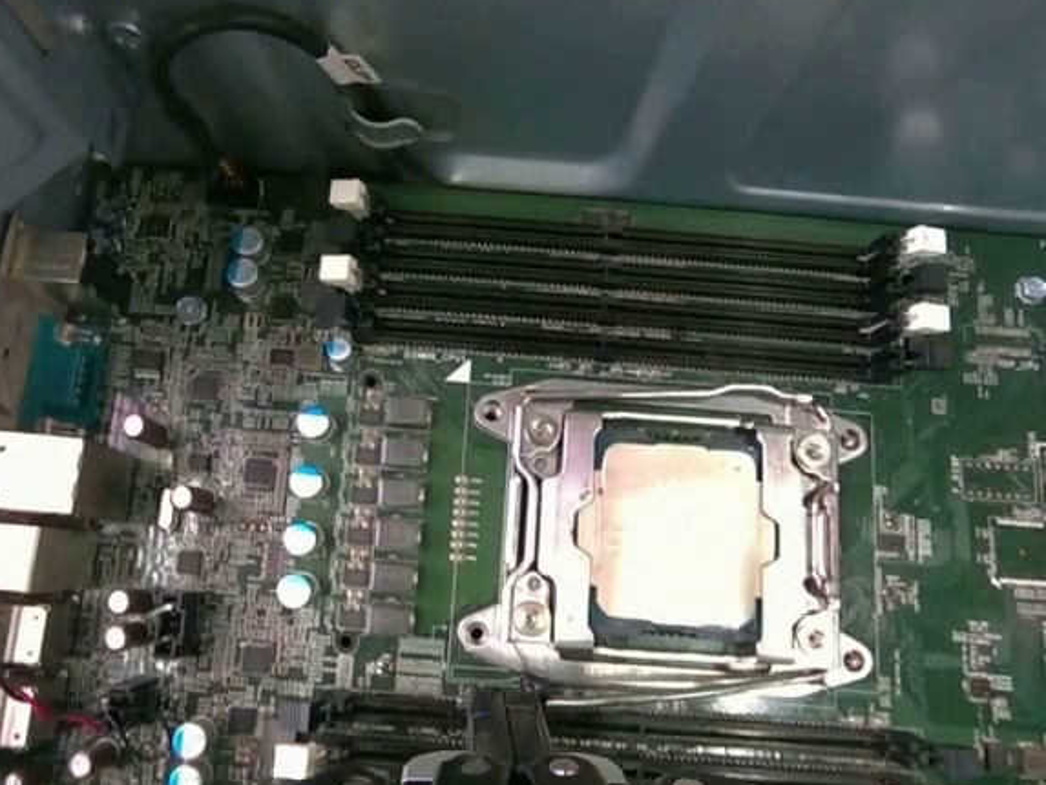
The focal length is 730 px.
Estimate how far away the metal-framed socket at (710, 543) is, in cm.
18.4
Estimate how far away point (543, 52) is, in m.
0.152
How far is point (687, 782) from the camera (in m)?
0.106
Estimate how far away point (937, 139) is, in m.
0.168
